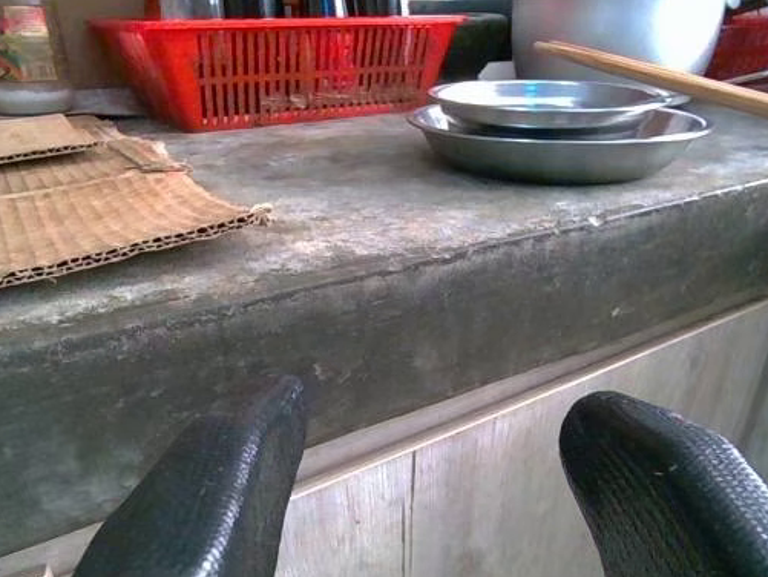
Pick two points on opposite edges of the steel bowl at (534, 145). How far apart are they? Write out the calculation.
Actual size ≈ 15.0 cm
Edges: (427, 143), (685, 148)
Apparent size = sqrt((685 - 427)^2 + (148 - 143)^2) = 258 px
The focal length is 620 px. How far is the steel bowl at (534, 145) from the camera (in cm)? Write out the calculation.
Depth = focal length * actual size / apparent size = 620 * 15.0 / 258 = 36.0 cm
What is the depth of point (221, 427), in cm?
7.7
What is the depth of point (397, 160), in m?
0.423
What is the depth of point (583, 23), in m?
0.575
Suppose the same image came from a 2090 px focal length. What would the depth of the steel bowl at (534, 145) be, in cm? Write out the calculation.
Depth = focal length * actual size / apparent size = 2090 * 15.0 / 258 = 121.5 cm
